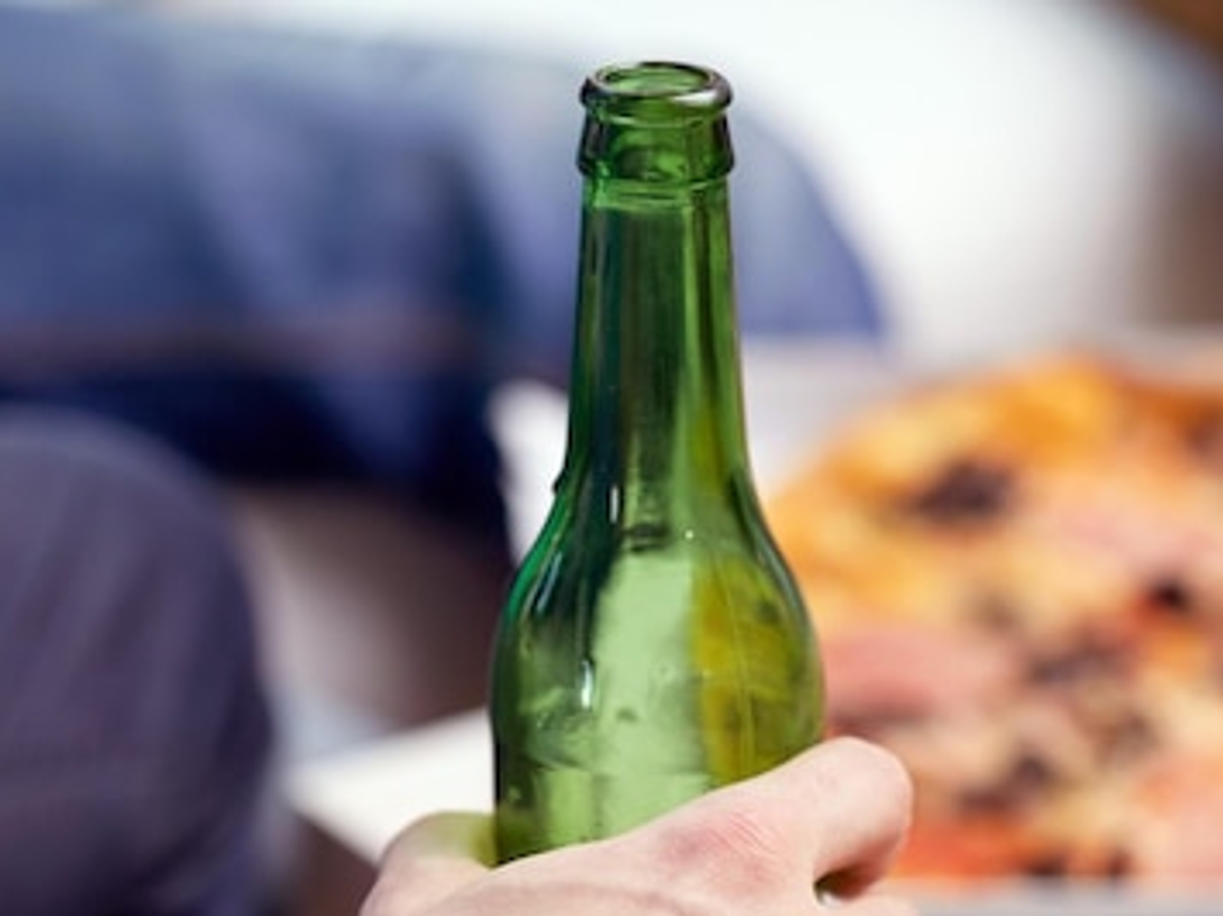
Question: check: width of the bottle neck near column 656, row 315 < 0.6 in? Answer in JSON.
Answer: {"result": false}

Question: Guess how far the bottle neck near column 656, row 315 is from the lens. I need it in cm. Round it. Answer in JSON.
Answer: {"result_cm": 75}

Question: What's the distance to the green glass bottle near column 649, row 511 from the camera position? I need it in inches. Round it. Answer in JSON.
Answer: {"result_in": 31}

